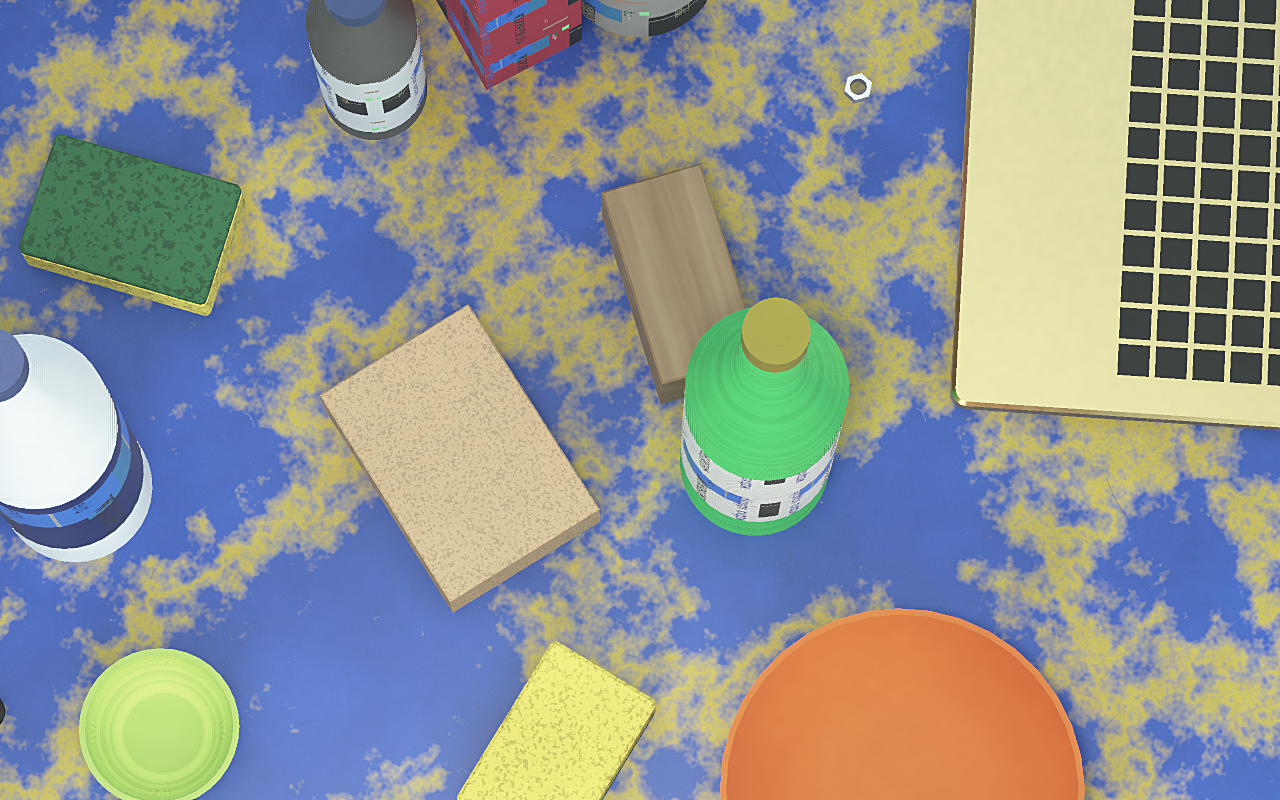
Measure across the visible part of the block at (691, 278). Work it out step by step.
True span ≈ 5.4 cm
Edges: (628, 299), (732, 266)
Apparent span = √((732 − 628)² + (299 − 266)²) = 109 px
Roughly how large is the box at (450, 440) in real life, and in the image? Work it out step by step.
True span ≈ 12.7 cm
Edges: (393, 350), (528, 564)
Apparent span = √((528 − 393)² + (564 − 350)²) = 253 px
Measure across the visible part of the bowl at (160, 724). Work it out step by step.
True span ≈ 7.8 cm
Edges: (79, 724), (238, 724)
Apparent span = 238 − 79 = 159 px
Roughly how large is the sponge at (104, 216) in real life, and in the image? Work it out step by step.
True span ≈ 10.3 cm
Edges: (35, 196), (229, 252)
Apparent span = √((229 − 35)² + (252 − 196)²) = 202 px
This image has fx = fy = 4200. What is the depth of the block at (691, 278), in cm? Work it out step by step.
Depth = focal length × true span / apparent span = 4200 × 5.4 / 109 = 208.1 cm
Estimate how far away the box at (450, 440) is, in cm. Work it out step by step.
Depth = focal length × true span / apparent span = 4200 × 12.7 / 253 = 210.8 cm
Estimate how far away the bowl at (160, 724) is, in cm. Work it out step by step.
Depth = focal length × true span / apparent span = 4200 × 7.8 / 159 = 206.0 cm
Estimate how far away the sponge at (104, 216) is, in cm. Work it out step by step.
Depth = focal length × true span / apparent span = 4200 × 10.3 / 202 = 214.2 cm
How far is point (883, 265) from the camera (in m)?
2.148
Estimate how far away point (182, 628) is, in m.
2.108
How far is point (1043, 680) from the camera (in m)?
2.063
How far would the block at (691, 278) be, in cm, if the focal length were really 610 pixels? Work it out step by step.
Depth = focal length × true span / apparent span = 610 × 5.4 / 109 = 30.2 cm
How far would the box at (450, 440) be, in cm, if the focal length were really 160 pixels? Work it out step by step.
Depth = focal length × true span / apparent span = 160 × 12.7 / 253 = 8.0 cm
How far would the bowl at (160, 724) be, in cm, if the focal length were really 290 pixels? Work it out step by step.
Depth = focal length × true span / apparent span = 290 × 7.8 / 159 = 14.2 cm
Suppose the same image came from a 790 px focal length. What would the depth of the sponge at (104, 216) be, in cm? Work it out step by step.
Depth = focal length × true span / apparent span = 790 × 10.3 / 202 = 40.3 cm
